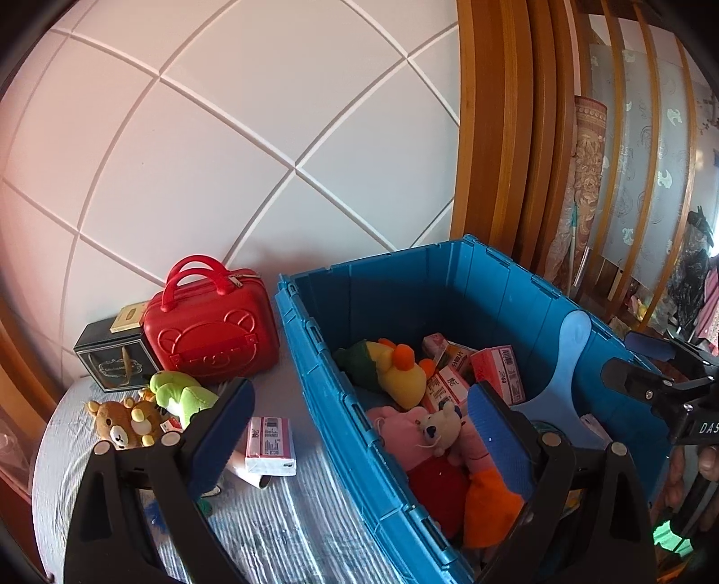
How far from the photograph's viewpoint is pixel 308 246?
0.700 metres

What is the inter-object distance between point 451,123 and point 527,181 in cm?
30.3

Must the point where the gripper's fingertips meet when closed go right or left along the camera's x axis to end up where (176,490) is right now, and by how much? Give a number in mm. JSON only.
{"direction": "left", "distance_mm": 48}

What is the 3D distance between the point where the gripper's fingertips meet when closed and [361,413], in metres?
0.115

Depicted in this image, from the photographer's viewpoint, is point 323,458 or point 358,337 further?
point 358,337

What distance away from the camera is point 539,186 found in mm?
680

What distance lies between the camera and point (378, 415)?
1.304ft

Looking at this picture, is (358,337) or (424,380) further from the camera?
(358,337)

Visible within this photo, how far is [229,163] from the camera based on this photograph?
0.509 m

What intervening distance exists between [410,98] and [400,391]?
69.2 cm

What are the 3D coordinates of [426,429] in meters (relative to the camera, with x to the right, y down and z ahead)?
(0.079, 0.147, 0.294)

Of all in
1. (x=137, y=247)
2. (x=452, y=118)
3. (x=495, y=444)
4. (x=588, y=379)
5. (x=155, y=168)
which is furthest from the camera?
(x=452, y=118)

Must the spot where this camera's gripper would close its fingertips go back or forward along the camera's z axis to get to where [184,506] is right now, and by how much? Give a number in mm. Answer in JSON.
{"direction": "back", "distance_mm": 86}

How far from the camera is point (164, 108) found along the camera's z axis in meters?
0.367

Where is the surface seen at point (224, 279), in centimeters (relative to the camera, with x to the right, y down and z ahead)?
(-27.5, -5.1, 51.5)

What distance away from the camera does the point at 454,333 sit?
63.2 centimetres

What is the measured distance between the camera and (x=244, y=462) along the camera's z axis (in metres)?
0.413

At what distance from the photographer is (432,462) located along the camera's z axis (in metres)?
0.291

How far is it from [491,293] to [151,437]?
30.46 inches

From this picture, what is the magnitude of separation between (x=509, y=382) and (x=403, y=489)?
1.153 ft

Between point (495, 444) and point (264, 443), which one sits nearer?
point (495, 444)

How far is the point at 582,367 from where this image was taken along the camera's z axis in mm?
337

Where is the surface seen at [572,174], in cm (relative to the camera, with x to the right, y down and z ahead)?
(84.2, -51.0, 75.7)

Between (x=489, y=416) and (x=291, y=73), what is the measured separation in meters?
0.683

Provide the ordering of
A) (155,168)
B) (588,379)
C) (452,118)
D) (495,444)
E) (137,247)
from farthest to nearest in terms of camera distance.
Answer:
(452,118), (137,247), (155,168), (588,379), (495,444)

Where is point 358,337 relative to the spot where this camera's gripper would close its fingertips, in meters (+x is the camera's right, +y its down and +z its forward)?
(-0.001, 0.032, 0.423)

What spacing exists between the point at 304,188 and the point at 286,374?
450 millimetres
